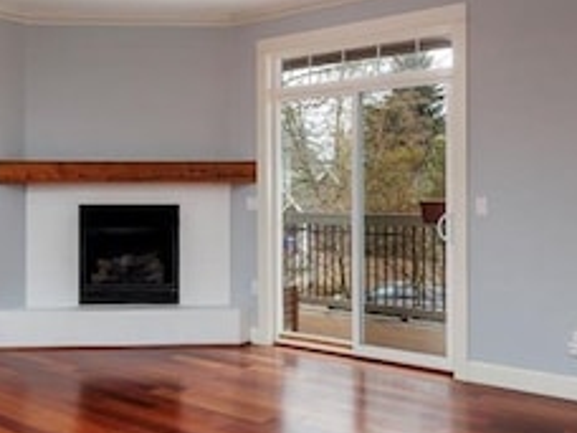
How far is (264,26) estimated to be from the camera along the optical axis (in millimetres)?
5660

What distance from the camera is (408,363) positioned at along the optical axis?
16.6ft

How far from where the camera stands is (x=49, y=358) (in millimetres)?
4999

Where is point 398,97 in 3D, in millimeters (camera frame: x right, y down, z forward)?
(750, -853, 5125)

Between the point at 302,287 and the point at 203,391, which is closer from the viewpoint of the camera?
the point at 203,391

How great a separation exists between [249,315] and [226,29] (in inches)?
93.9

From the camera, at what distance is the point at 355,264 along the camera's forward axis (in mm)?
5358

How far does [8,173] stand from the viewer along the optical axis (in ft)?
17.2

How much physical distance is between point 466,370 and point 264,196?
2016 mm

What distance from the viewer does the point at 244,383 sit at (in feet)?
14.7

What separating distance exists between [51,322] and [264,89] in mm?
2513

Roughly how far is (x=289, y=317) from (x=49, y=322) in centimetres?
193

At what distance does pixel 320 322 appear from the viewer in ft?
18.9

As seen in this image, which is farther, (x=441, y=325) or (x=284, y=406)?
(x=441, y=325)

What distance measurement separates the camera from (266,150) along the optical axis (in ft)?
18.6

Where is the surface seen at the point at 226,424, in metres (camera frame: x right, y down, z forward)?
(-0.35, 1.09, 3.67)

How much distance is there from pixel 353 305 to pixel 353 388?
1.01 metres

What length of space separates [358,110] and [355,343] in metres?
1.75

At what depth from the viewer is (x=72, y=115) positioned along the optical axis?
219 inches

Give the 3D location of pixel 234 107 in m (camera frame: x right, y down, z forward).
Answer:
(-0.49, -0.91, 5.81)

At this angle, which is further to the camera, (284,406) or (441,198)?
(441,198)
